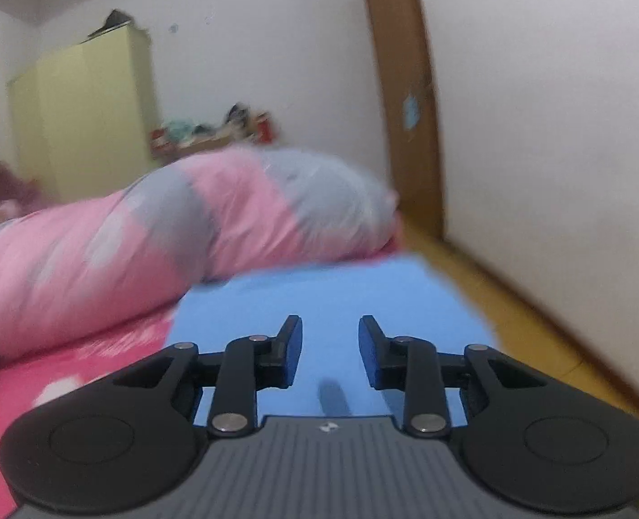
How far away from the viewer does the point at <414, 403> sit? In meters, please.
0.06 meters

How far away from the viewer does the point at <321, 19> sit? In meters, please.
2.01 meters

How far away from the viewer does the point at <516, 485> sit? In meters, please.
0.04 meters

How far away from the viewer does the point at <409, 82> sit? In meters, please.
1.69 meters

